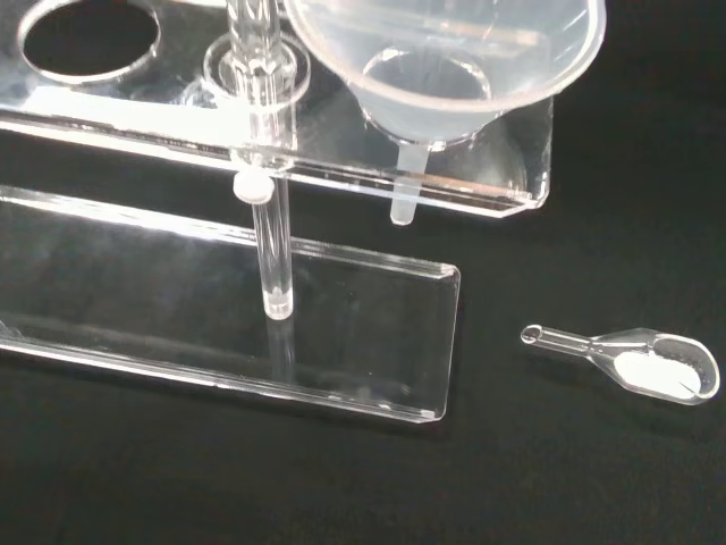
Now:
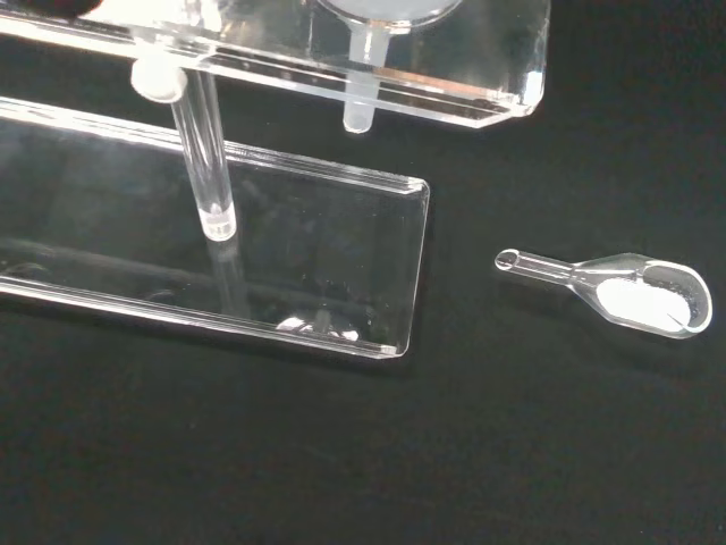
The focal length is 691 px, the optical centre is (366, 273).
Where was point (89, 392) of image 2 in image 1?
[166, 452]
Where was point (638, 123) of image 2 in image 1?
[643, 215]
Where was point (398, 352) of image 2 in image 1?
[437, 416]
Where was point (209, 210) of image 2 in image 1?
[271, 292]
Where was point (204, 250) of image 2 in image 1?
[264, 328]
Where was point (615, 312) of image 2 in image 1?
[631, 381]
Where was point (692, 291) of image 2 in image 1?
[701, 362]
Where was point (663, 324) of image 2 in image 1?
[676, 392]
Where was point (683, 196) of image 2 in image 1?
[687, 278]
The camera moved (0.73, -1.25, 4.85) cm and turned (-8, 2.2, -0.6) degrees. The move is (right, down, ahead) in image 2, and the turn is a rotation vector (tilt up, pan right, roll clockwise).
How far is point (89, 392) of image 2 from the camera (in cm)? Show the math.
Same point in image 1: (166, 452)
Lens distortion: small
Corrected for the turn = (166, 452) rotated by (8, -2.2, 0.6) degrees = (141, 351)
Parallax in x = 141 - 89 = 52 px
Pixels from centre = 141 - 366 = -225 px
Depth = (focal length * move right - pixels from centre * move ahead) / parallax = (691 * 0.73 - (-225) * 4.85) / 52 = (504.43 - (-1091.25)) / 52 = 1595.68 / 52 = 30.7 cm
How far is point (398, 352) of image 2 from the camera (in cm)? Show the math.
Same point in image 1: (437, 416)
Lens distortion: small
Corrected for the turn = (437, 416) rotated by (8, -2.2, 0.6) degrees = (408, 318)
Parallax in y = 318 - 352 = -34 px
Pixels from centre = 318 - 273 = 45 px
Depth = (focal length * move down - pixels from centre * move ahead) / parallax = (691 * (-1.25) - 45 * 4.85) / (-34) = (-863.75 - 218.25) / (-34) = -1082 / (-34) = 31.8 cm
